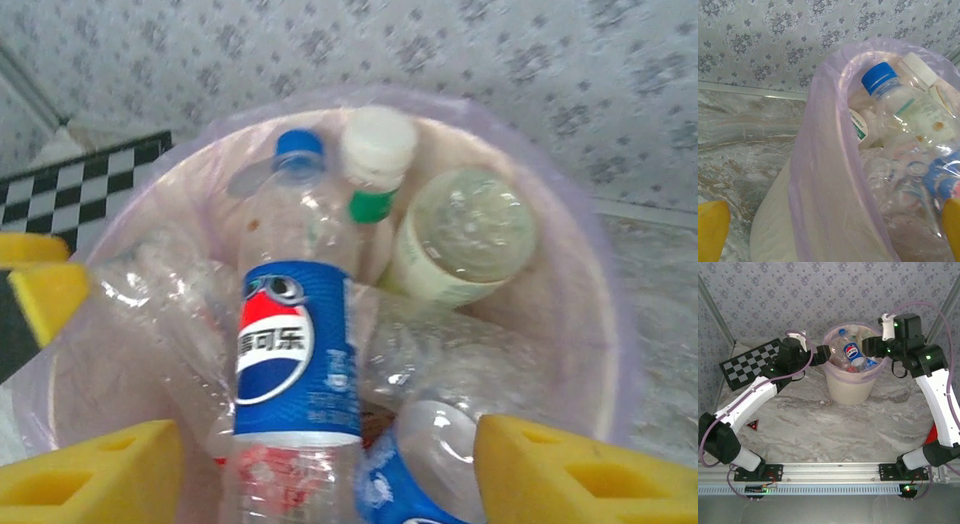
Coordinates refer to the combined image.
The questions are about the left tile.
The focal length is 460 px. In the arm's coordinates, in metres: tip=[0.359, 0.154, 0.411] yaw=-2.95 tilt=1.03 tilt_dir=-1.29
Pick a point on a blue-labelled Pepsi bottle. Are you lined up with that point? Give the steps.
Blue-labelled Pepsi bottle: at (296, 348)
Where the gripper would land if it went straight down: (373, 502)
Error right in the image: about -0.026 m
Error up in the image: about 0.056 m
Image right, in the arm's axes = (cos(yaw), sin(yaw)) = (cos(-2.95), sin(-2.95)) = (-0.982, -0.190)
Image up, in the arm's axes = (-sin(yaw), cos(yaw)) = (0.190, -0.982)
Move = error right * image right + error up * image up = -0.026 * (-0.982, -0.190) + 0.056 * (0.190, -0.982) = (0.036, -0.050) m
New position = tip + move = (0.359, 0.154) + (0.036, -0.050) = (0.395, 0.104) m
Length of the move = sqrt(0.036^2 + (-0.050)^2) = 0.062 m
Lined up (within 0.02 m)? 0.062 >= 0.02, so no
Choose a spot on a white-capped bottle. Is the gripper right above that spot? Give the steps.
White-capped bottle: at (376, 148)
Where the gripper would land if it went straight down: (373, 502)
Error right in the image: about 0.017 m
Error up in the image: about 0.164 m
Image right, in the arm's axes = (cos(yaw), sin(yaw)) = (cos(-2.95), sin(-2.95)) = (-0.982, -0.190)
Image up, in the arm's axes = (-sin(yaw), cos(yaw)) = (0.190, -0.982)
Move = error right * image right + error up * image up = 0.017 * (-0.982, -0.190) + 0.164 * (0.190, -0.982) = (0.014, -0.164) m
New position = tip + move = (0.359, 0.154) + (0.014, -0.164) = (0.373, -0.010) m
Length of the move = sqrt(0.014^2 + (-0.164)^2) = 0.165 m
Lined up (within 0.02 m)? 0.165 >= 0.02, so no
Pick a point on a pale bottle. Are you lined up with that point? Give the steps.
Pale bottle: at (465, 236)
Where the gripper would land if it went straight down: (373, 502)
Error right in the image: about 0.056 m
Error up in the image: about 0.115 m
Image right, in the arm's axes = (cos(yaw), sin(yaw)) = (cos(-2.95), sin(-2.95)) = (-0.982, -0.190)
Image up, in the arm's axes = (-sin(yaw), cos(yaw)) = (0.190, -0.982)
Move = error right * image right + error up * image up = 0.056 * (-0.982, -0.190) + 0.115 * (0.190, -0.982) = (-0.033, -0.124) m
New position = tip + move = (0.359, 0.154) + (-0.033, -0.124) = (0.326, 0.030) m
Length of the move = sqrt((-0.033)^2 + (-0.124)^2) = 0.128 m
Lined up (within 0.02 m)? 0.128 >= 0.02, so no
